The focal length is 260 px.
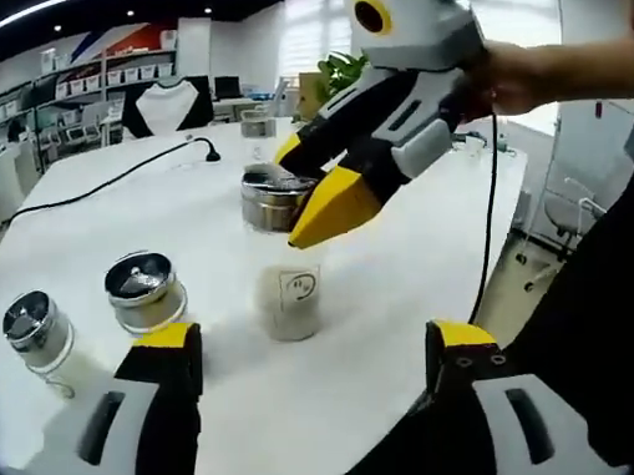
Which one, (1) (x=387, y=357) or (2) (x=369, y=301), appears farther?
(2) (x=369, y=301)

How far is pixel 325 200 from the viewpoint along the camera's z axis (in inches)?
4.73

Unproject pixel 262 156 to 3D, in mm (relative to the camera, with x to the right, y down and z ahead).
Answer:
(-85, -124, 384)

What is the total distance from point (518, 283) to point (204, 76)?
2.201 metres

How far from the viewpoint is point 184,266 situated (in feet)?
0.840

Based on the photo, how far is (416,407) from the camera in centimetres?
14.6

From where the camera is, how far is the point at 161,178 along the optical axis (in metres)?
0.470

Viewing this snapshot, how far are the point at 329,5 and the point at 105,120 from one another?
315.7 centimetres

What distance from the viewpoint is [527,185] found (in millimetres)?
1591

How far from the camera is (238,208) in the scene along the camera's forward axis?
377 millimetres

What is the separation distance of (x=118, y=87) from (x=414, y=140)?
506.9 cm

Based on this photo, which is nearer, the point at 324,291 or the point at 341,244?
the point at 324,291

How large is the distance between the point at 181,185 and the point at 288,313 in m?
0.387

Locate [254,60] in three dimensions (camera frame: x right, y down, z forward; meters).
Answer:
(-1.152, -3.194, 3.891)

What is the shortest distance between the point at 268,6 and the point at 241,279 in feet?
16.554

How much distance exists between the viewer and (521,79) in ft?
0.373

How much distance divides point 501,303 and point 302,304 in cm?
152.4

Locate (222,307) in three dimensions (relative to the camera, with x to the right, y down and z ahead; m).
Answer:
(-0.083, 0.063, 0.215)

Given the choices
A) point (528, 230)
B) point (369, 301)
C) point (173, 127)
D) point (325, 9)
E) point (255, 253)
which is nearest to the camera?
point (255, 253)

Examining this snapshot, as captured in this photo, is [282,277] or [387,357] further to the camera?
[387,357]

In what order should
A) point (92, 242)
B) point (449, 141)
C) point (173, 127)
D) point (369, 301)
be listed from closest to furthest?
point (449, 141)
point (369, 301)
point (92, 242)
point (173, 127)

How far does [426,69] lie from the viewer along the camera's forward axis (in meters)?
0.119

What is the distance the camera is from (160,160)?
586 millimetres
